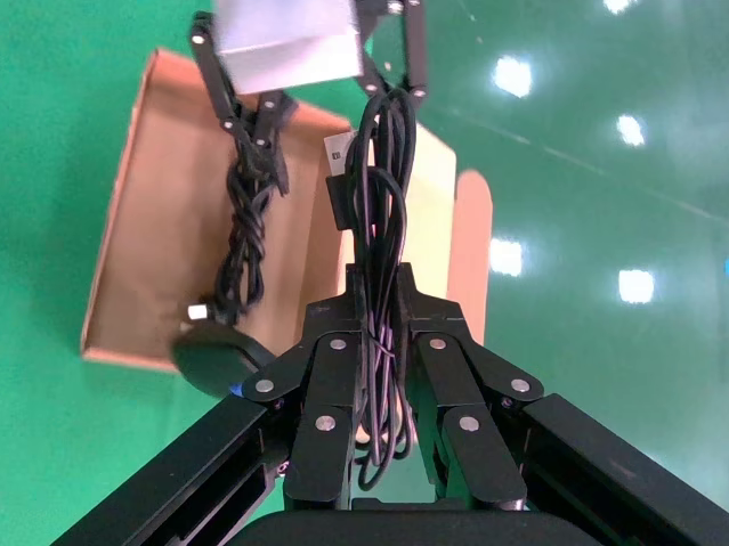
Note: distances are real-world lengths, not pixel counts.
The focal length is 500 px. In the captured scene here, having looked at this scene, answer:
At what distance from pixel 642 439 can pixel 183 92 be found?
2.221ft

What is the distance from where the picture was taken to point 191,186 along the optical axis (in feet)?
1.323

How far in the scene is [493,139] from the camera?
59.3cm

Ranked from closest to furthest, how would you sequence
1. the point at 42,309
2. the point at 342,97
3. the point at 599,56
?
the point at 42,309, the point at 342,97, the point at 599,56

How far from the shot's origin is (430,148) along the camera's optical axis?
51.9 cm

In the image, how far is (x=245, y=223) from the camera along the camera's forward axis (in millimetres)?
380

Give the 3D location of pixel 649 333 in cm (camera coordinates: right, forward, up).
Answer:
(39.3, 69.4, -8.4)

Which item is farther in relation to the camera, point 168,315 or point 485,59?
point 485,59

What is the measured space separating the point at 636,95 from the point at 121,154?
2.414 feet

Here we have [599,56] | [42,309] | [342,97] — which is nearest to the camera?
[42,309]

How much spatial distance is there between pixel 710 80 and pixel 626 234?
42.3cm

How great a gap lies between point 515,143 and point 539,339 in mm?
238

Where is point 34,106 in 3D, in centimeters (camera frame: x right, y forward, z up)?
(-24.4, 35.9, 12.3)

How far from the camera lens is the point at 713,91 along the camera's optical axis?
89.0 cm

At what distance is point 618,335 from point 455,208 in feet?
1.005

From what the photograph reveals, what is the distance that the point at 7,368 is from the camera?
326 millimetres

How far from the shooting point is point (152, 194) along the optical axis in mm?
387

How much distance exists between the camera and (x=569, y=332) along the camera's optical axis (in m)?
0.611

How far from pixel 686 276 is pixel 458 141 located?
452mm

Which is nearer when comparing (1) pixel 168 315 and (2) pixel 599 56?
(1) pixel 168 315

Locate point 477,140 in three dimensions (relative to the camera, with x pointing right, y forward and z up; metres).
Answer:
(0.130, 0.579, 0.153)

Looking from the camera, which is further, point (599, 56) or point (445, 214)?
point (599, 56)

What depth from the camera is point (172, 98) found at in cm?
40.5
